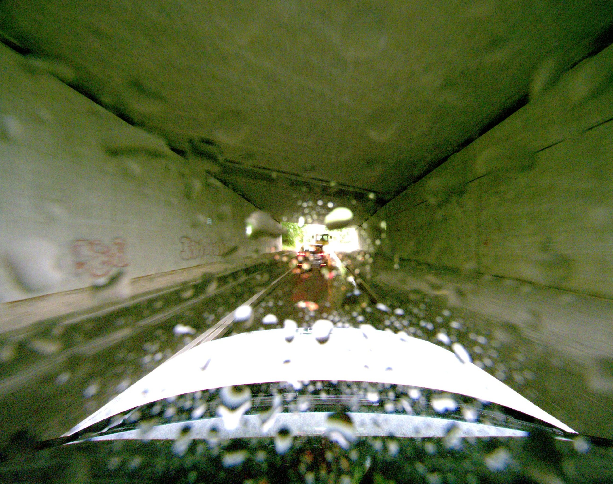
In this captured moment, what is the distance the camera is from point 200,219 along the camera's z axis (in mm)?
14396

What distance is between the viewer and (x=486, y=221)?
885 cm

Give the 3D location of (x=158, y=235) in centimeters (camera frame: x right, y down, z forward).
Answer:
(-710, -22, 1072)

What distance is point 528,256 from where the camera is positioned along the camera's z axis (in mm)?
7066

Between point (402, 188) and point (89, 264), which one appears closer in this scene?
point (89, 264)

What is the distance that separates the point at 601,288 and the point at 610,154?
9.59ft

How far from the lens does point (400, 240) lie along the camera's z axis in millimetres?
19237

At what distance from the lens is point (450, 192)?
451 inches

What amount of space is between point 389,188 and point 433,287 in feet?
46.0

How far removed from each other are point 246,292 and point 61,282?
5.32 m

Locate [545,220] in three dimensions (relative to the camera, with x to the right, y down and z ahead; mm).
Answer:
(6643, -575, 6505)

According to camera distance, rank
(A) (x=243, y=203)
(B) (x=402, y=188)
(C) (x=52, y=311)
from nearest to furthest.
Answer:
(C) (x=52, y=311) < (B) (x=402, y=188) < (A) (x=243, y=203)

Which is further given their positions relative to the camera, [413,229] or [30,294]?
[413,229]

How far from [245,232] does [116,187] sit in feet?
45.2

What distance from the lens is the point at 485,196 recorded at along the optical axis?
8869 mm

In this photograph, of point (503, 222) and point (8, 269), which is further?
point (503, 222)

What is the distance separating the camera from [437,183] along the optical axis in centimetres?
1070

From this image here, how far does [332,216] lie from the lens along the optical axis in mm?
34021

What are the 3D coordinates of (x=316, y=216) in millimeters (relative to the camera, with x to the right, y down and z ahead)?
(779, -3573, 33845)

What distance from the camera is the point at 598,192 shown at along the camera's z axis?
17.1ft

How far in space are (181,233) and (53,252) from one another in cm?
587

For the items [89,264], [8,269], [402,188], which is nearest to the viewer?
[8,269]

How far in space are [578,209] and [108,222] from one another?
555 inches
